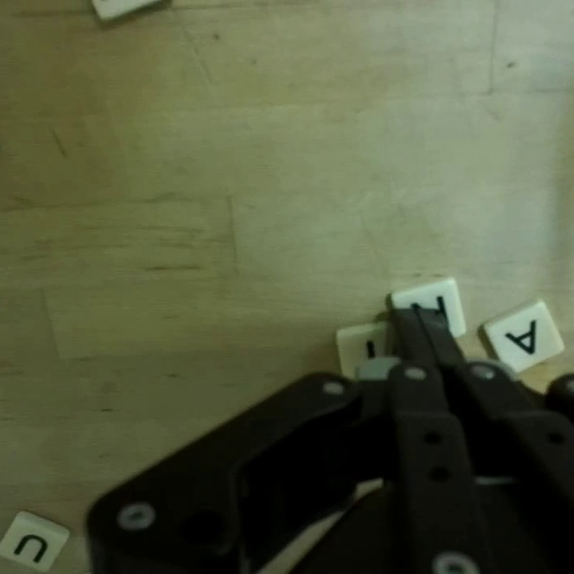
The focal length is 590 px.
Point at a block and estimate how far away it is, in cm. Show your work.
Pixel: (527, 334)
Edge pixels: (491, 352), (554, 323)
Size in pixels = √((554 - 491)² + (352 - 323)²) = 69 px
Physical size ≈ 2.1 cm
Depth = focal length × physical size / size in pixels = 590 × 2.1 / 69 = 18.0 cm
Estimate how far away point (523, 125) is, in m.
0.15
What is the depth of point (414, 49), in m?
0.15
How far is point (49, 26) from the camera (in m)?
0.14
